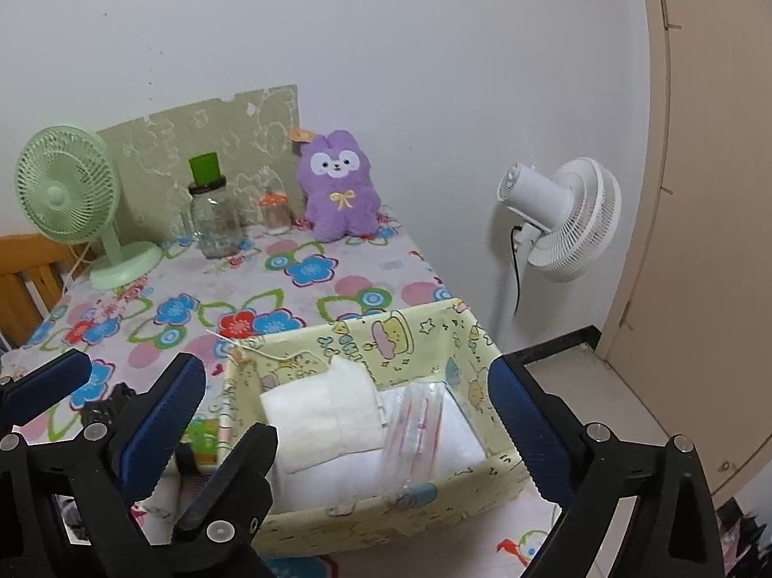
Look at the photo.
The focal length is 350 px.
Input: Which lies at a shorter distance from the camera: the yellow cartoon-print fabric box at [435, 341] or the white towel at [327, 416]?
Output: The white towel
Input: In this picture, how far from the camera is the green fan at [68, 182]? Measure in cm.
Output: Approx. 42 cm
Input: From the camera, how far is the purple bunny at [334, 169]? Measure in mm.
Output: Approx. 627 mm
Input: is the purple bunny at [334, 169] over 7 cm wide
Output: Yes
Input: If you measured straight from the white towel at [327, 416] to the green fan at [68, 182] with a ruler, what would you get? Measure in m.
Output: Approx. 0.52 m
